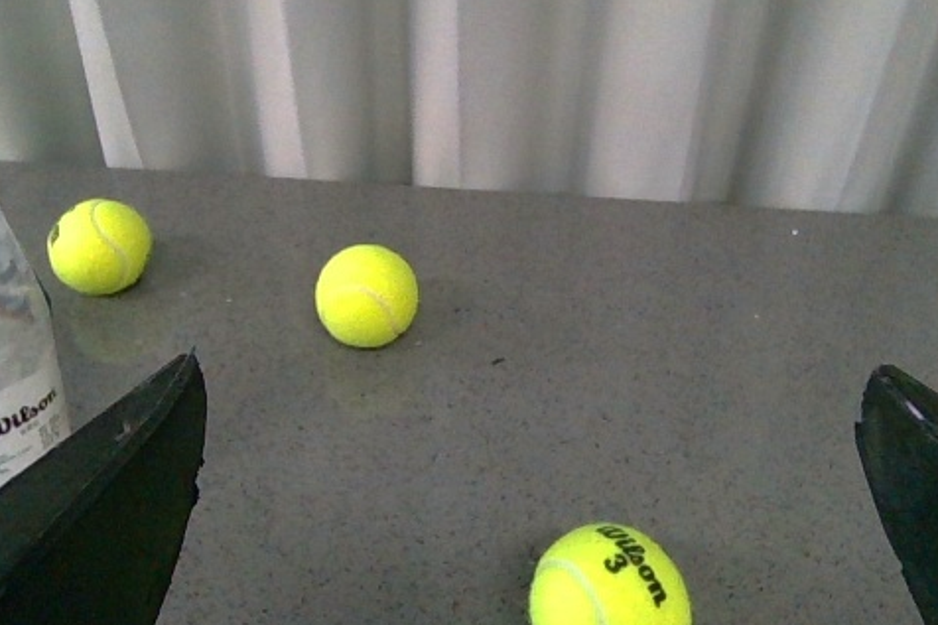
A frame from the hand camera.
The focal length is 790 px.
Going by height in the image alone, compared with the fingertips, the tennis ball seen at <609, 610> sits lower.
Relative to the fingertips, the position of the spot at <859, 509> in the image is lower.
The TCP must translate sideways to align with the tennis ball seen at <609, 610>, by 5.1 cm right.
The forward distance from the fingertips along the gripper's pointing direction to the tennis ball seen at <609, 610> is 10.5 cm.
